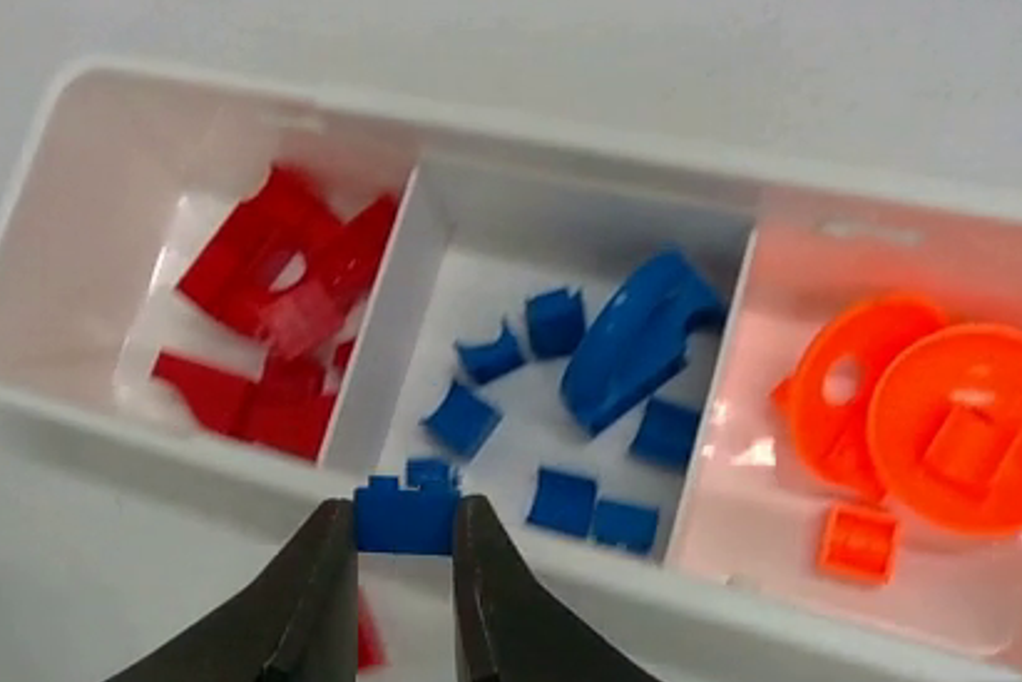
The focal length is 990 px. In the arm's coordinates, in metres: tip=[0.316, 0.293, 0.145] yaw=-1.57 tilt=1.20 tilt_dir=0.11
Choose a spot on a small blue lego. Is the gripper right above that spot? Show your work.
Small blue lego: pixel (563, 509)
Spot straight below the gripper: (408, 520)
Offset right in the picture ≈ 0.007 m
Offset up in the picture ≈ 0.022 m
Picture right, in the arm's axes = (cos(yaw), sin(yaw)) = (cos(-1.57), sin(-1.57)) = (0.001, -1.000)
Picture up, in the arm's axes = (-sin(yaw), cos(yaw)) = (1.000, 0.001)
Move = offset right × picture right + offset up × picture up = 0.007 × (0.001, -1.000) + 0.022 × (1.000, 0.001) = (0.022, -0.007) m
Target = tip + move = (0.316, 0.293) + (0.022, -0.007) = (0.338, 0.286) m
Distance to move = √(0.022² + (-0.007)²) = 0.023 m
Lined up (within 0.02 m)? 0.023 ≥ 0.02, so no
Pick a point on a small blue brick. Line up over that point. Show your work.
Small blue brick: pixel (555, 317)
Spot straight below the gripper: (408, 520)
Offset right in the picture ≈ 0.010 m
Offset up in the picture ≈ 0.067 m
Picture right, in the arm's axes = (cos(yaw), sin(yaw)) = (cos(-1.57), sin(-1.57)) = (0.001, -1.000)
Picture up, in the arm's axes = (-sin(yaw), cos(yaw)) = (1.000, 0.001)
Move = offset right × picture right + offset up × picture up = 0.010 × (0.001, -1.000) + 0.067 × (1.000, 0.001) = (0.067, -0.010) m
Target = tip + move = (0.316, 0.293) + (0.067, -0.010) = (0.383, 0.283) m
Distance to move = √(0.067² + (-0.010)²) = 0.068 m
Already lined up (within 0.02 m)? 0.068 ≥ 0.02, so no
